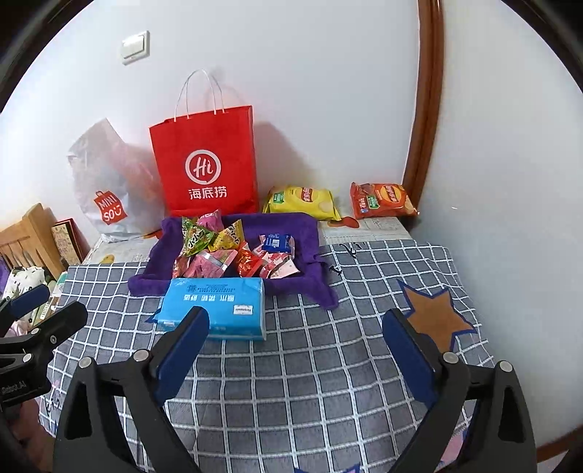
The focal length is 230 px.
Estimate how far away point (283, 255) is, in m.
0.41
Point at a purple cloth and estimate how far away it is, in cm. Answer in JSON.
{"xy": [152, 281], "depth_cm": 33.9}
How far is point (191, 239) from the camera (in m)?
0.38
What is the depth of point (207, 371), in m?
0.27
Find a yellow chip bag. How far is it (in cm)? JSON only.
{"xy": [316, 202], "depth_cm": 55.6}
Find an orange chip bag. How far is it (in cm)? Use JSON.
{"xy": [371, 199], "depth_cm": 57.7}
